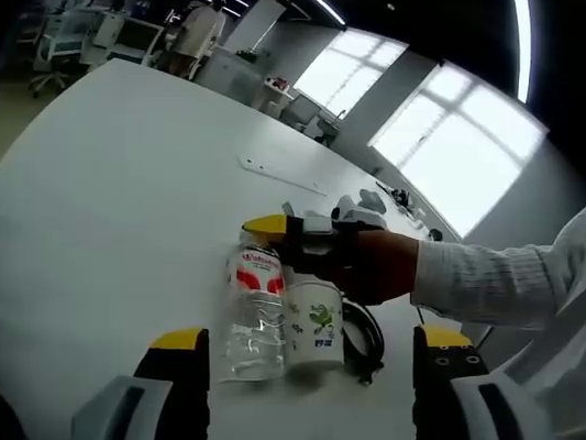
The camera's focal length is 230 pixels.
Could you estimate how far the paper cup at [313, 327] is from the camera?
roughly 0.19 m
Which one is deeper in the image, the surface at [128, 172] or the surface at [284, 74]?
the surface at [284, 74]
If I'm looking through this camera, how far away is the surface at [448, 212]?
roughly 2.11 m
Estimate the true distance between the surface at [128, 172] and the paper cup at [313, 327].
roughly 0.30 m
How far from the camera would you say the surface at [489, 246] is?
roughly 1.71 m
